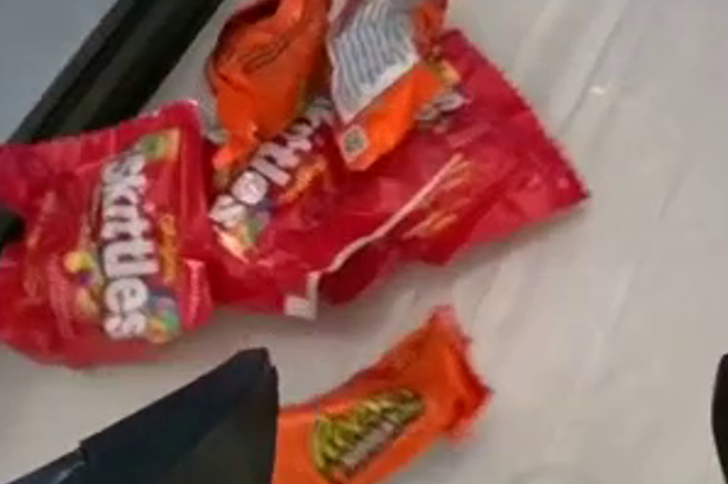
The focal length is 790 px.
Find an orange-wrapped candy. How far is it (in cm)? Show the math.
Location: (411, 402)
Edges: (325, 395), (386, 477)
Size in pixels = √((386 − 325)² + (477 − 395)²) = 102 px
Physical size ≈ 2.5 cm
Distance = focal length × physical size / size in pixels = 790 × 2.5 / 102 = 19.4 cm
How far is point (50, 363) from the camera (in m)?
0.23
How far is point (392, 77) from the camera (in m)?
0.21
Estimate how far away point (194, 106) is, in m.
0.23
